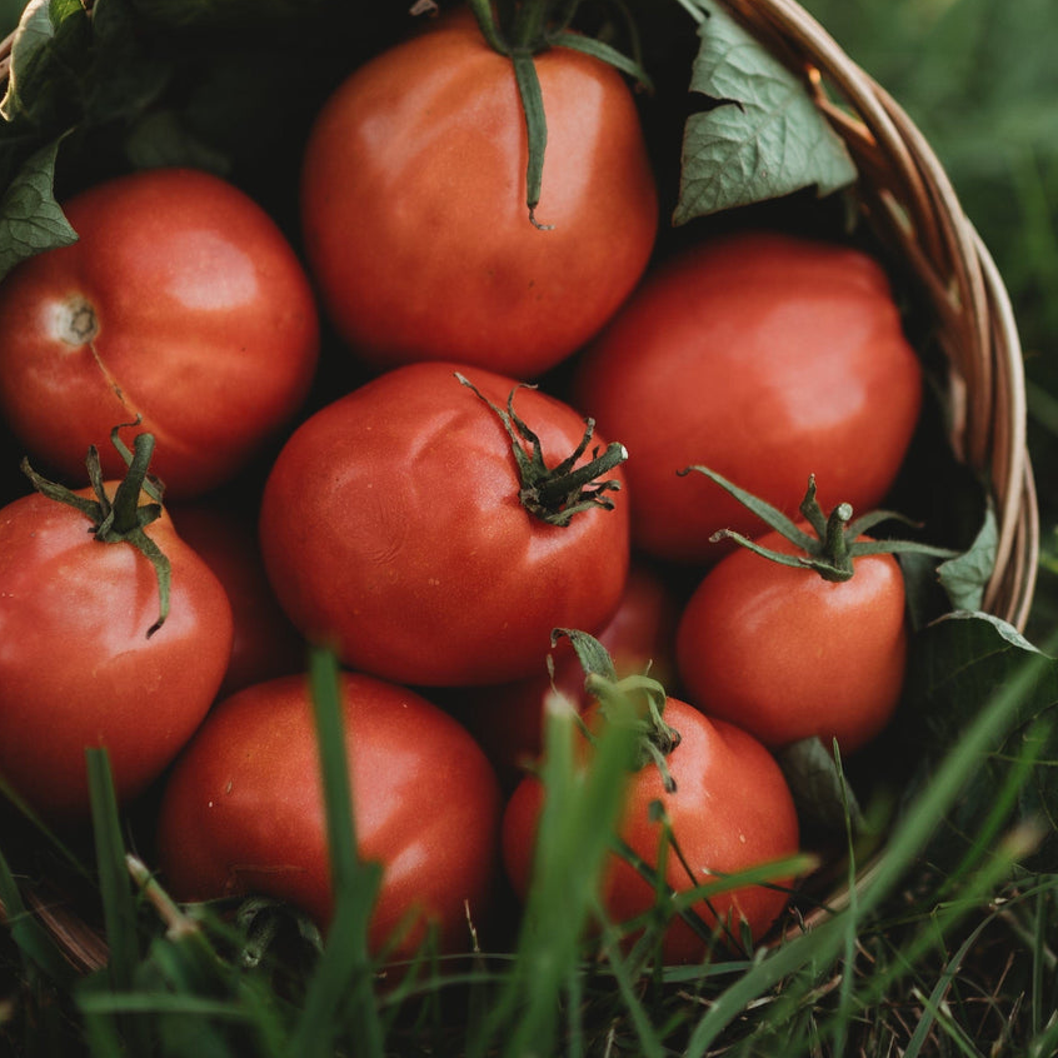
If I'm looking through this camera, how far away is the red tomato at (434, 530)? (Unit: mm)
310 millimeters
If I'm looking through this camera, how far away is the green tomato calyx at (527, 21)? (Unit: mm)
337 millimeters
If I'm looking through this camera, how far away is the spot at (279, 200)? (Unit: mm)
389 millimeters
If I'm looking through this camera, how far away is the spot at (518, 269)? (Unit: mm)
339 millimeters
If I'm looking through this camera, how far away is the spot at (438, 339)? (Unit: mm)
348 millimeters
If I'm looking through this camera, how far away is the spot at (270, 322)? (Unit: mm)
341 millimeters
